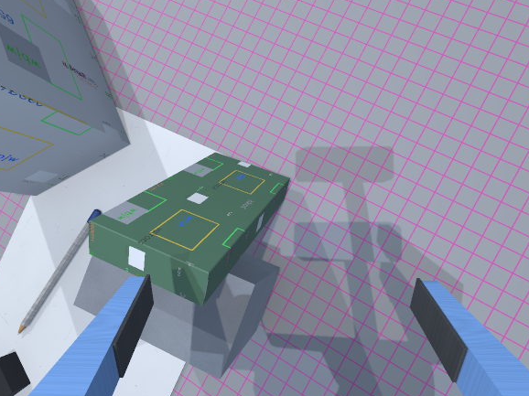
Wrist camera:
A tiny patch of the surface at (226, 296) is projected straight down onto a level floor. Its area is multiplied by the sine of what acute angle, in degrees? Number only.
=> 90
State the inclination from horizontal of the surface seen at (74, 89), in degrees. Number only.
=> 90
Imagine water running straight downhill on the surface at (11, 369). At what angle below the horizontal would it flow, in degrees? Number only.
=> 90
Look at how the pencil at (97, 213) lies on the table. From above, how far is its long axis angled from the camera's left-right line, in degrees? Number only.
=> 56
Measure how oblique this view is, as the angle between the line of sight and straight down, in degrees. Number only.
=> 12
